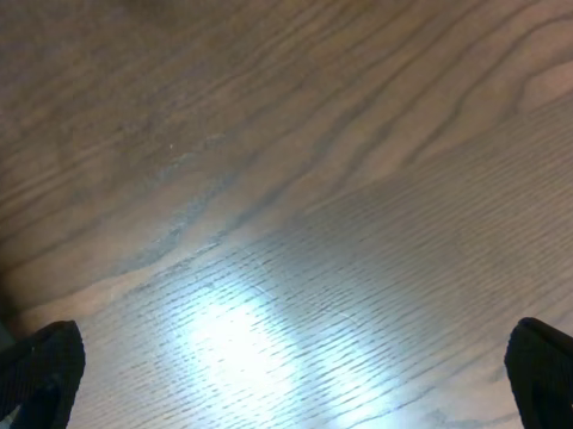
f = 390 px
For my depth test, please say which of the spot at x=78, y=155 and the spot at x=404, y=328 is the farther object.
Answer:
the spot at x=404, y=328
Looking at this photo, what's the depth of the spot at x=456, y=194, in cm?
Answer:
24.2 centimeters
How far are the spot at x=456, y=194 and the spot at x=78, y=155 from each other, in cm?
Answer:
22.8 centimeters
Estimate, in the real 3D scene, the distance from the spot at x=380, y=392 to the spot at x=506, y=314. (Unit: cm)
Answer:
10.6 centimeters
